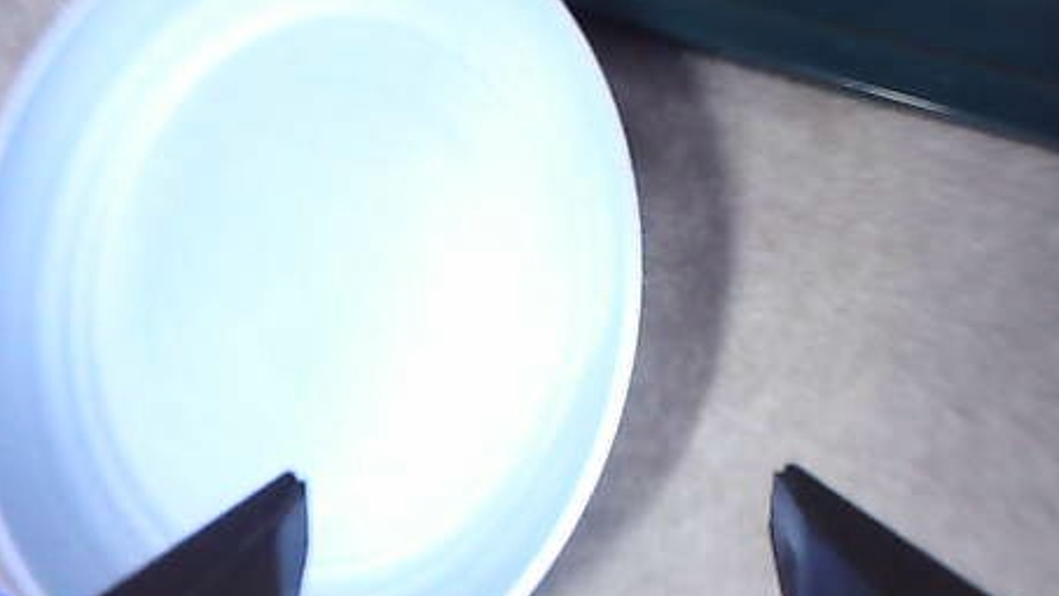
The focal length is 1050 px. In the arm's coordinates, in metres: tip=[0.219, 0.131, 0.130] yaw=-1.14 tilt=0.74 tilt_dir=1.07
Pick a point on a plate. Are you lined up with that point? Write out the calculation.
Plate: at (312, 279)
Spot straight below the gripper: (786, 490)
Offset right in the picture ~ -0.121 m
Offset up in the picture ~ 0.051 m
Picture right, in the arm's axes = (cos(yaw), sin(yaw)) = (cos(-1.14), sin(-1.14)) = (0.418, -0.909)
Picture up, in the arm's axes = (-sin(yaw), cos(yaw)) = (0.909, 0.418)
Move = offset right * picture right + offset up * picture up = -0.121 * (0.418, -0.909) + 0.051 * (0.909, 0.418) = (-0.004, 0.131) m
Target = tip + move = (0.219, 0.131) + (-0.004, 0.131) = (0.215, 0.262) m
Length of the move = sqrt((-0.004)**2 + 0.131**2) = 0.131 m
Lined up (within 0.02 m)? 0.131 >= 0.02, so no
